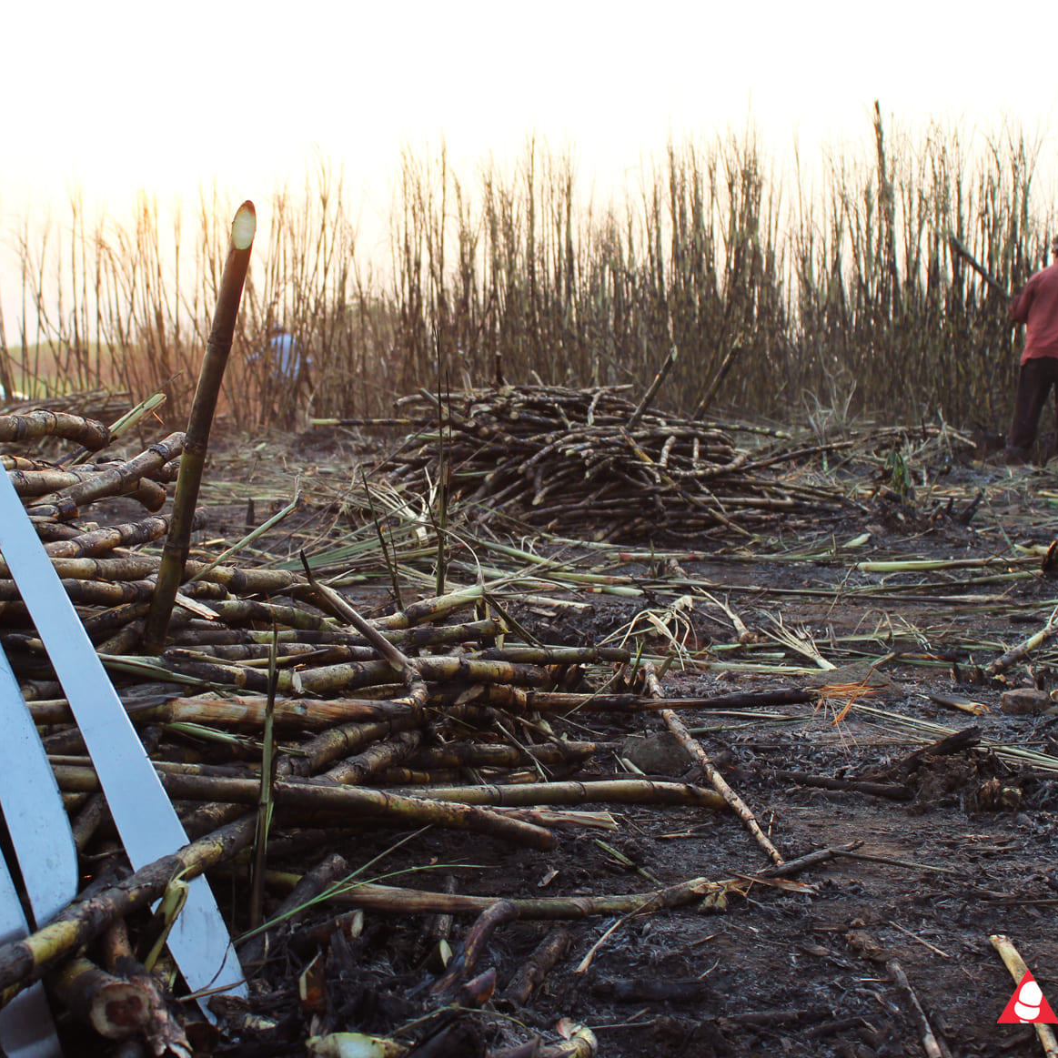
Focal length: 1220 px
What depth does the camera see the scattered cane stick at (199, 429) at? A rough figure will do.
4 feet or so.
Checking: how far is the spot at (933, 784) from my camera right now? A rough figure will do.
I'd estimate 6 feet.
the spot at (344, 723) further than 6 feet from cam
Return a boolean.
False
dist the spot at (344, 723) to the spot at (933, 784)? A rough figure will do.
Approximately 3 feet.
